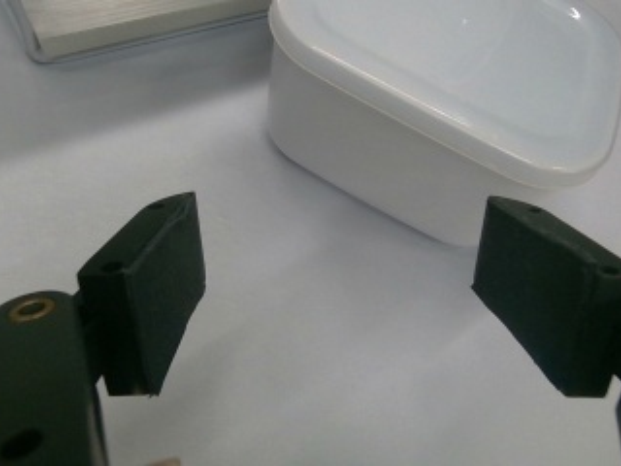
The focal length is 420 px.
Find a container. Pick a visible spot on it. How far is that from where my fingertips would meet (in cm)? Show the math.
Where the fingertips would meet: pixel (331, 214), depth ≈ 10.8 cm
Container: pixel (445, 101), depth ≈ 13.3 cm
Forward = object depth - fingertip depth = 13.3 - 10.8 = 2.5 cm
Right of the fingertips ≈ 3.7 cm
Down from the fingertips ≈ -3.7 cm
Distance = √(forward² + right² + down²) = √(2.5² + 3.7² + (-3.7)²) = 5.8 cm
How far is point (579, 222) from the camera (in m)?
0.206
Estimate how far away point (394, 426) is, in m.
0.142
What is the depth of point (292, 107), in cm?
15.9
